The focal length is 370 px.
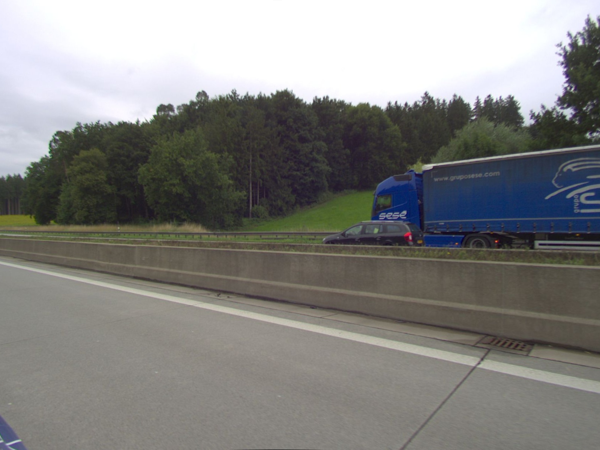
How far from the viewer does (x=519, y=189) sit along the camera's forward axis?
15.4 meters

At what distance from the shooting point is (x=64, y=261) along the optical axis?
1475cm

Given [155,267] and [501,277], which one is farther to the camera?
[155,267]

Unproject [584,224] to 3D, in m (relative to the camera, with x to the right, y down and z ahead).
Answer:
(10.30, -0.02, 14.18)

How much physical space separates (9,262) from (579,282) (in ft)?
67.8

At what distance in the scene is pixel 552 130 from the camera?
93.3ft

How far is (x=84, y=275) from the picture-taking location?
11645 mm

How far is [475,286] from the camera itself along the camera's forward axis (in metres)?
5.43

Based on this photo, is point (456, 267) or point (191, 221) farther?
point (191, 221)

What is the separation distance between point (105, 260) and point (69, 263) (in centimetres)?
315

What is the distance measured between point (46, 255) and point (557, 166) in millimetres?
21398

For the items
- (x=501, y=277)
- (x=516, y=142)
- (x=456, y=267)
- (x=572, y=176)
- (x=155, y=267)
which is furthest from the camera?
(x=516, y=142)

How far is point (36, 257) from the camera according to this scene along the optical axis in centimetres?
1692

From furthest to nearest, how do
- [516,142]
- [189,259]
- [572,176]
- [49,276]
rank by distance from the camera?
1. [516,142]
2. [572,176]
3. [49,276]
4. [189,259]

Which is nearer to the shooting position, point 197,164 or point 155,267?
point 155,267

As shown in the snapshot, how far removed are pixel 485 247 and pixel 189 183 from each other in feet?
164

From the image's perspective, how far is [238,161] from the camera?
2930 inches

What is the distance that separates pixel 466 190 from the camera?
57.5 feet

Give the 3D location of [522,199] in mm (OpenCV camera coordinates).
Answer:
(8757, -991, 15313)

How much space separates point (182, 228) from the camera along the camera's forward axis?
1968 inches

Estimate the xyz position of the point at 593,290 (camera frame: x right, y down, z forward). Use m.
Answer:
(3.49, 0.76, 4.68)

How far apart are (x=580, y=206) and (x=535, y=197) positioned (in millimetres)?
1408

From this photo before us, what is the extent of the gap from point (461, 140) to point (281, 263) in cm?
3701
